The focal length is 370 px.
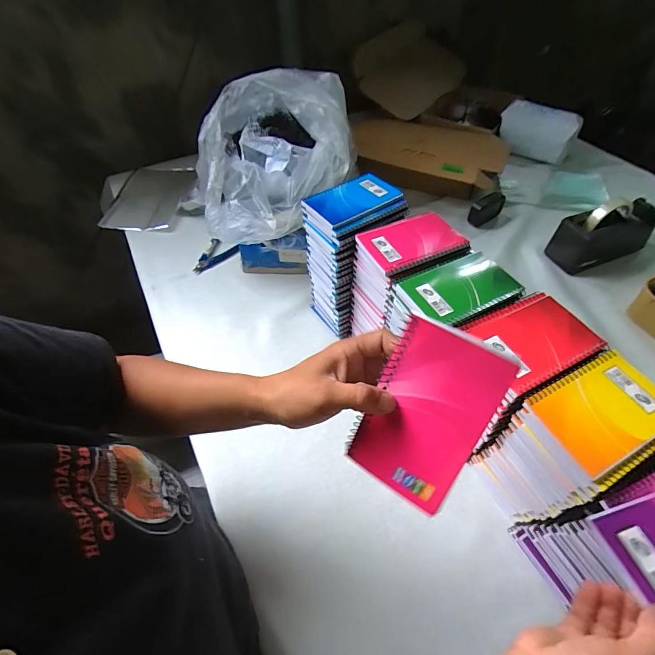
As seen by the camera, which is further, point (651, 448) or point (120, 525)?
point (651, 448)

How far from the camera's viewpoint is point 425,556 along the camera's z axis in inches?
18.06

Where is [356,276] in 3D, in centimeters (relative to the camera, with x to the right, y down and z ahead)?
(4.3, -7.7, 54.7)

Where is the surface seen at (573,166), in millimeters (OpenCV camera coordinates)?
(659, -432, 978)

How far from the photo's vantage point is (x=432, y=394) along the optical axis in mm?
265

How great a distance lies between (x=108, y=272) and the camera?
47.79 inches

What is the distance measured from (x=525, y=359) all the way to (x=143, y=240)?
79.8 cm

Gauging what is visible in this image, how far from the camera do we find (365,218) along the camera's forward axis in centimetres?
52.3

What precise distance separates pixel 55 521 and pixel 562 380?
1.380ft

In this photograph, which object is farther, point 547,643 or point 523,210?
point 523,210

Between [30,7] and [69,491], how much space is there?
40.71 inches

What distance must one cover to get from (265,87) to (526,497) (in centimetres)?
78.5

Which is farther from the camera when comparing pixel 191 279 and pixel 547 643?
pixel 191 279

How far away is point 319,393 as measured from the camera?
26.8cm

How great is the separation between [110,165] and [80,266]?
0.351 m

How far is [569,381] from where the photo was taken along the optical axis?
366 mm

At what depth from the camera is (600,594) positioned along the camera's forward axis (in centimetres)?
28.5

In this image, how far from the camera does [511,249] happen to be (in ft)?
2.613

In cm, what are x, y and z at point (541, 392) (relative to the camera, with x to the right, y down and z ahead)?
(20.9, 6.4, 35.7)

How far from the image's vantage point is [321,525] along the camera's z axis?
1.589 feet

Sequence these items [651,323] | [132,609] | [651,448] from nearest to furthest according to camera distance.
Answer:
1. [132,609]
2. [651,448]
3. [651,323]

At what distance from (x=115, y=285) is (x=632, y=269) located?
1449 millimetres

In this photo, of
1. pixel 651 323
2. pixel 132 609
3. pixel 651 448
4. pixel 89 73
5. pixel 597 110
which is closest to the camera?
pixel 132 609
